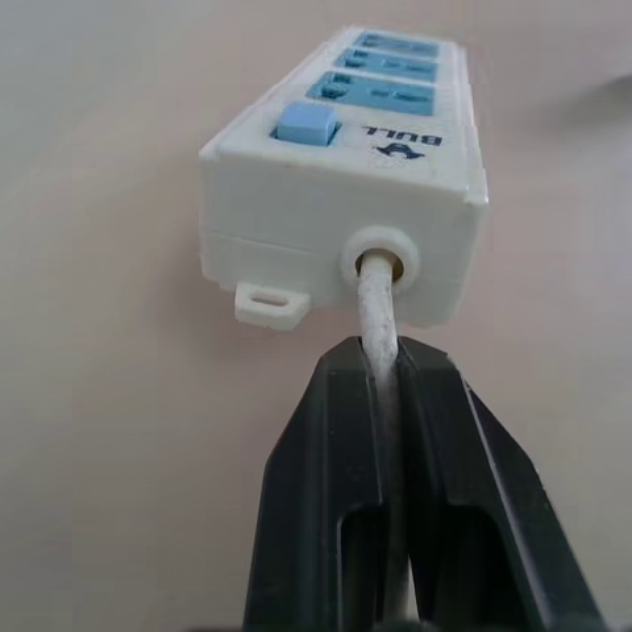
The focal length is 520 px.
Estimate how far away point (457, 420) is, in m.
0.068
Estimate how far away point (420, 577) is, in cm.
6.8
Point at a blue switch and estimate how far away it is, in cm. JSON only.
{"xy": [308, 124], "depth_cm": 10.8}
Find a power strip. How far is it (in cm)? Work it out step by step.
Position in the image: (353, 161)
Endpoints: (202, 181), (483, 173)
Apparent span = sqrt((483 - 202)^2 + (181 - 173)^2) = 281 px
Real span ≈ 5.9 cm
Depth = focal length * real span / apparent span = 520 * 5.9 / 281 = 10.9 cm
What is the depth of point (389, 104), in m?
0.135
